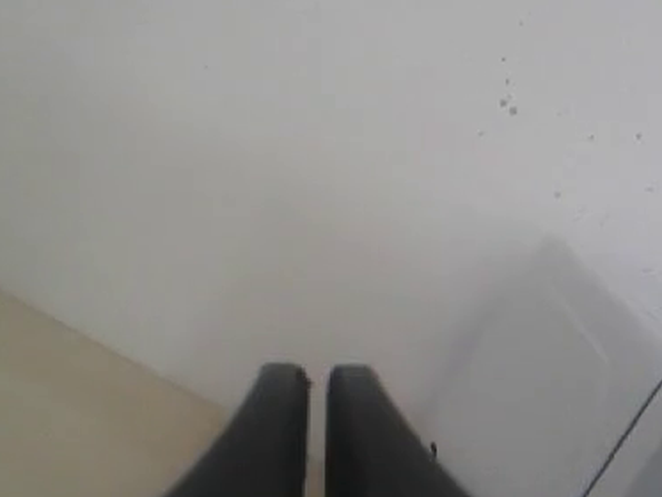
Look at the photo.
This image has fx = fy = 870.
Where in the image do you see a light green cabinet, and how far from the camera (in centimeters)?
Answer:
light green cabinet not found
Estimate the distance between the camera and the white wall at (300, 50). In centimeters, please. Just the number.
Answer:
63.2
